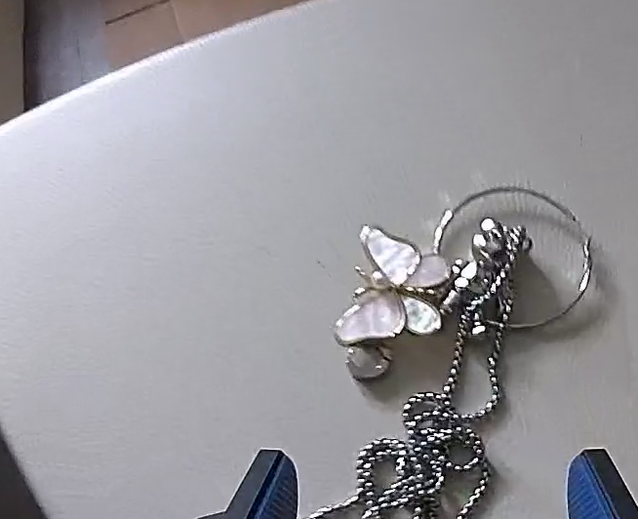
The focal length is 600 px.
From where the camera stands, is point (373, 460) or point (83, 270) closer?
point (373, 460)

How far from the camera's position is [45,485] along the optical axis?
0.161 m

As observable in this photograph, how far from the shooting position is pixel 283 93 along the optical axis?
228 millimetres

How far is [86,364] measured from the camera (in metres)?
0.180

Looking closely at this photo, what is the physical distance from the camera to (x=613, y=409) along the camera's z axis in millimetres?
153

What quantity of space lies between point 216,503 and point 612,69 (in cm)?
22.0

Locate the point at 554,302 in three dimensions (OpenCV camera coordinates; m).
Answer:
(0.071, 0.013, 0.173)

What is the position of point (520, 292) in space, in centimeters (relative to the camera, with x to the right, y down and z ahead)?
(6.1, 1.0, 17.6)

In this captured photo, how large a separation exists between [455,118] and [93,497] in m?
0.176

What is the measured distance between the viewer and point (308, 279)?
0.611 ft

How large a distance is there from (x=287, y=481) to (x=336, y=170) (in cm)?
12.3

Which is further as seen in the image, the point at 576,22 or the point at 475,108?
the point at 576,22

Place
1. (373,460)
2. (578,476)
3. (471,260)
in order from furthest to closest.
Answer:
(471,260)
(373,460)
(578,476)

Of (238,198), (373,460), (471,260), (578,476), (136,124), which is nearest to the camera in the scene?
(578,476)

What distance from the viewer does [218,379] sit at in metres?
0.173

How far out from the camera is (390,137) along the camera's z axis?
0.211m

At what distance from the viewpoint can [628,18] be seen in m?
0.236

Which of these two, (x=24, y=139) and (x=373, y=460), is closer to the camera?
(x=373, y=460)

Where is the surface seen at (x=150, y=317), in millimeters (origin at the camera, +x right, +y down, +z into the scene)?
(-54, 18, 186)

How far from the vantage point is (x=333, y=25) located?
9.72 inches

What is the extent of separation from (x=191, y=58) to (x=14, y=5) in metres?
0.805

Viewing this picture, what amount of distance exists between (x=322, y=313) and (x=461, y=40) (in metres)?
0.134

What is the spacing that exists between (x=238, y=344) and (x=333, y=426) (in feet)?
0.125
